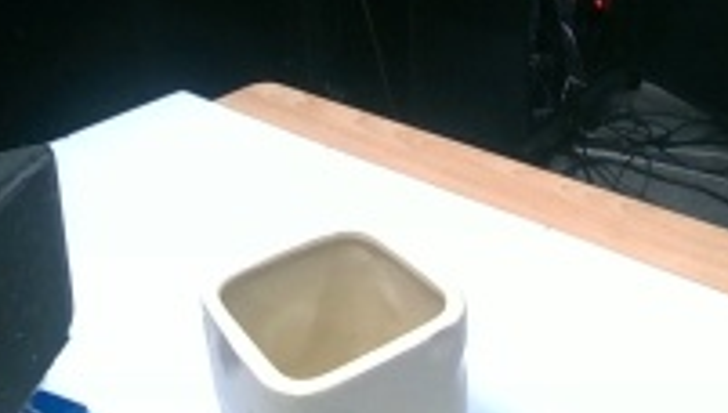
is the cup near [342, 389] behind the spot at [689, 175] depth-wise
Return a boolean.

false

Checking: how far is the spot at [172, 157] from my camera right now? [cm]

63.4 centimeters

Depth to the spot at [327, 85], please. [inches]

65.5 inches

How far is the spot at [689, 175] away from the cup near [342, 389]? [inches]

71.1 inches

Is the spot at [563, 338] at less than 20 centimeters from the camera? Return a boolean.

false

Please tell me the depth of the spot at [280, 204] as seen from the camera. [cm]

56.4 centimeters

